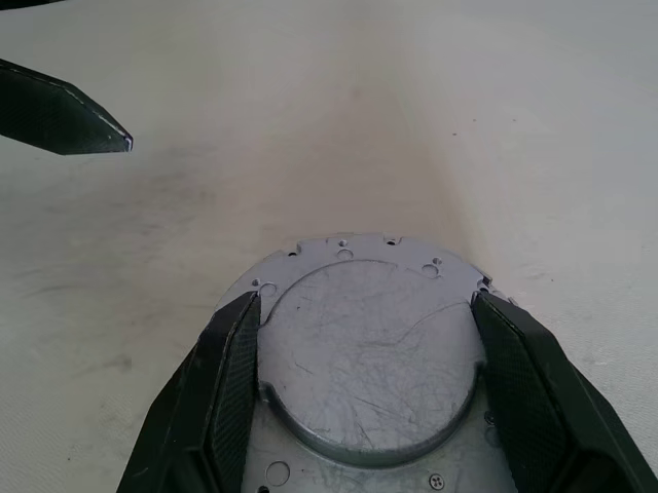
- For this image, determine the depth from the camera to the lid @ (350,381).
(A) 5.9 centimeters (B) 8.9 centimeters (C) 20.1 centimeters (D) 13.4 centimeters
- B
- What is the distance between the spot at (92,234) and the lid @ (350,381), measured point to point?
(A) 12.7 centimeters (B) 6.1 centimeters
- A
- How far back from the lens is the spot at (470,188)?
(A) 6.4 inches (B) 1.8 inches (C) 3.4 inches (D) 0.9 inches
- A
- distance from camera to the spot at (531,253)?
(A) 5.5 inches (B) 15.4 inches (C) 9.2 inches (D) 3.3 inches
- A
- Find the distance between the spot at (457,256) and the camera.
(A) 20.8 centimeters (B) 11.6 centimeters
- B
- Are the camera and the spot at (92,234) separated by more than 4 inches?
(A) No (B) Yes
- B
